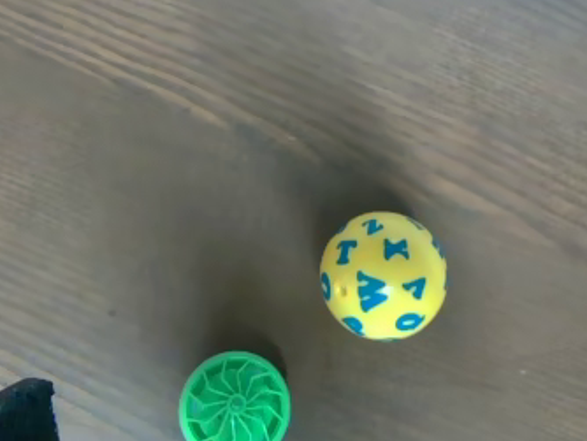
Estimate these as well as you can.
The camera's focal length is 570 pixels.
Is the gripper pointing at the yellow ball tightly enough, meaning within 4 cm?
nope
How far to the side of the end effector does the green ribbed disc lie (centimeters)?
left by 3.9 cm
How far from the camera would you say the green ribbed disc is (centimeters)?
26.6 cm
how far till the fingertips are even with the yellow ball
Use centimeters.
15.3 cm
